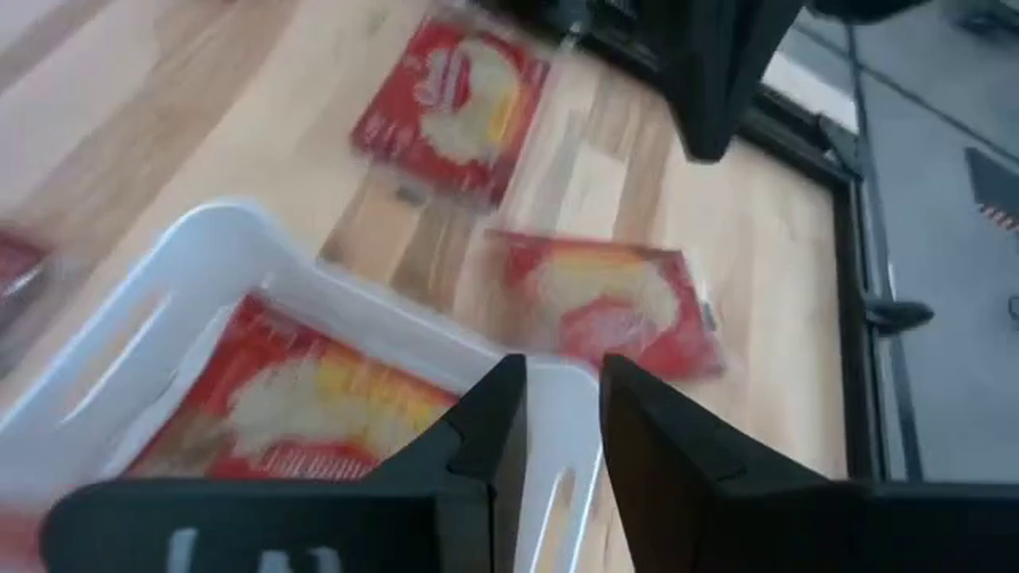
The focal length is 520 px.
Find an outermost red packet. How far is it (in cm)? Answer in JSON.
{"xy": [448, 118], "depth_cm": 35.9}
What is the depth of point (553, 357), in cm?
32.6
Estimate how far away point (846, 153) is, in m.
0.519
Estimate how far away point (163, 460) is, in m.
0.213
